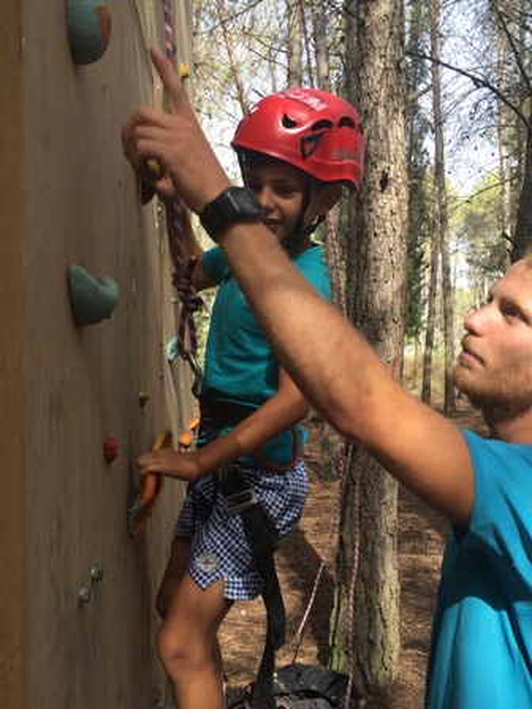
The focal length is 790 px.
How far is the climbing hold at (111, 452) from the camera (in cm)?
179.2
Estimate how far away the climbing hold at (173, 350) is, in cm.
364.9
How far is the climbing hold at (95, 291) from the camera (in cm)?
144.2
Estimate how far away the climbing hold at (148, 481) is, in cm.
218.4
